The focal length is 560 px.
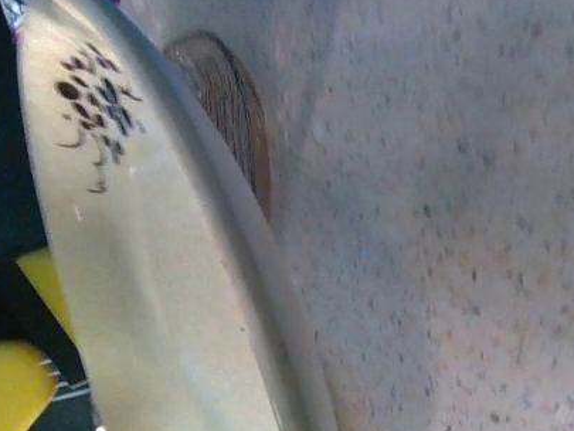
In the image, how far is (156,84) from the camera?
72 mm

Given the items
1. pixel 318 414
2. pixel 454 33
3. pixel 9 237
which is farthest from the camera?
pixel 9 237

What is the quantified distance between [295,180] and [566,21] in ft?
0.467

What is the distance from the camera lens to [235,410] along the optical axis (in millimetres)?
125

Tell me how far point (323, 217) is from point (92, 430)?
64.9 cm

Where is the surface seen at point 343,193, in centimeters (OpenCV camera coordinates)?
(2.4, -0.9, 23.5)

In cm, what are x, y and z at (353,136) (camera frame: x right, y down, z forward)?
(2.7, -3.1, 22.6)

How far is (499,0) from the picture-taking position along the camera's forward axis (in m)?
0.163

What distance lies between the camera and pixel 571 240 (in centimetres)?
14.8

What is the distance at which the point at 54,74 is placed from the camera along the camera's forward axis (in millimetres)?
129

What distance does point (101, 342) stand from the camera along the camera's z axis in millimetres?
179

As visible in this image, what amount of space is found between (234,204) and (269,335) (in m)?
0.016

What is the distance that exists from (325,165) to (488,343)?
0.347 feet

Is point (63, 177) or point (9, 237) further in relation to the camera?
point (9, 237)

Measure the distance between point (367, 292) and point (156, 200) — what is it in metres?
0.118

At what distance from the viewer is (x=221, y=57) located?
30.8 centimetres

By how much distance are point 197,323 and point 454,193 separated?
9.8 cm

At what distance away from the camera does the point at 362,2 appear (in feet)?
0.707

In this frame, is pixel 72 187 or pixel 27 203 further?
pixel 27 203

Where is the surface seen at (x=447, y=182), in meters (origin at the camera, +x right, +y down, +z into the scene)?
(0.054, -0.011, 0.185)

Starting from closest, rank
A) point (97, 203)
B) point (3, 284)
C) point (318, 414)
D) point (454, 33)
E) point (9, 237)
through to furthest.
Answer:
point (318, 414)
point (97, 203)
point (454, 33)
point (3, 284)
point (9, 237)

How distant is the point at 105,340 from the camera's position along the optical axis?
0.177 metres

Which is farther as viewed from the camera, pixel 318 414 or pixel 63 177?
pixel 63 177
